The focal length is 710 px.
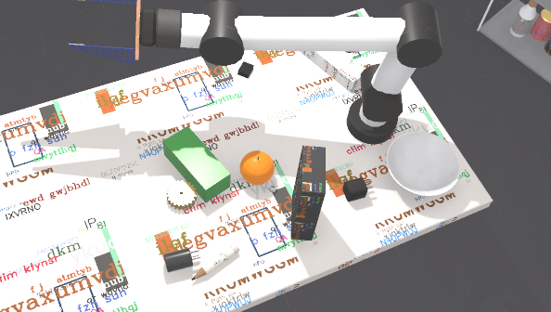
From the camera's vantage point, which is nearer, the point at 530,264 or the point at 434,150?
the point at 434,150

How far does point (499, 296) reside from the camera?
2.129 meters

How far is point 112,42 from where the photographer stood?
2.525m

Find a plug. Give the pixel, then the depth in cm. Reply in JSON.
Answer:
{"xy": [355, 188], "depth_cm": 129.5}

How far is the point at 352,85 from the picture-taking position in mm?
1433

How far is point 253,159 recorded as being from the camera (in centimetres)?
128.1

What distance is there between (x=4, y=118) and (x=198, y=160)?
385 millimetres

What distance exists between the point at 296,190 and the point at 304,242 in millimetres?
107

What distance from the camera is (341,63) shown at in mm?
1443

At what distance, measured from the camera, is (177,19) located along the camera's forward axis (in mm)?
1167

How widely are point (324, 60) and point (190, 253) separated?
0.500m

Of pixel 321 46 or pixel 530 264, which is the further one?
pixel 530 264

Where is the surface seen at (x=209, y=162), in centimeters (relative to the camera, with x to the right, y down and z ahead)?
(-11.9, 1.3, 128.1)

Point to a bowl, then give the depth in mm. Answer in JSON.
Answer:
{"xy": [423, 163], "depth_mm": 1370}

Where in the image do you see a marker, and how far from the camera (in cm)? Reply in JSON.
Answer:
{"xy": [217, 261], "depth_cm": 121.8}

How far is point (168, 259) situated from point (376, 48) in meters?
0.495

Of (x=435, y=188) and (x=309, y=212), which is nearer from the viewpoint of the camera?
(x=309, y=212)

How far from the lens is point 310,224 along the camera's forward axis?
47.75 inches

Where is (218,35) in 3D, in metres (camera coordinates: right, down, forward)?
(-0.092, -0.195, 1.158)

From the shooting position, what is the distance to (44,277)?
3.927ft
